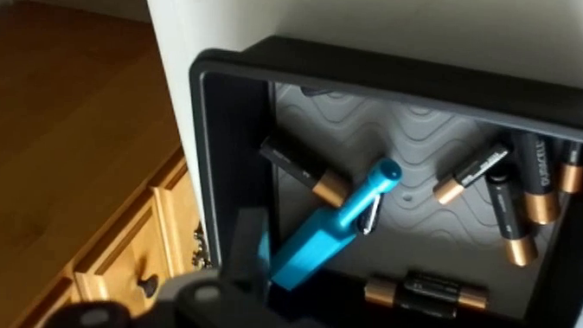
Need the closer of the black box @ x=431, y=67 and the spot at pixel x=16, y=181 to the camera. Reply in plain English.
Of the spot at pixel x=16, y=181 and the black box @ x=431, y=67, the one nearer the lens is the black box @ x=431, y=67.

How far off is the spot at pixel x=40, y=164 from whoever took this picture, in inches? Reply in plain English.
The distance from the camera to the spot at pixel x=40, y=164 is 35.0 in.

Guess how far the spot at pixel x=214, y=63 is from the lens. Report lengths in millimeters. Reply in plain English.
The range from the camera to the spot at pixel x=214, y=63 is 246 mm.

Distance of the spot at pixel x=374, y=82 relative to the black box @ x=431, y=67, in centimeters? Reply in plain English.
The Euclidean distance from the black box @ x=431, y=67 to the spot at pixel x=374, y=82 measures 3.4 cm.

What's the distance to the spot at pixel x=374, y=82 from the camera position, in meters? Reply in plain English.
From the lens, the spot at pixel x=374, y=82 is about 0.242 m away.

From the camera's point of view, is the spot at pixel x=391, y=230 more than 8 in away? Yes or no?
Yes

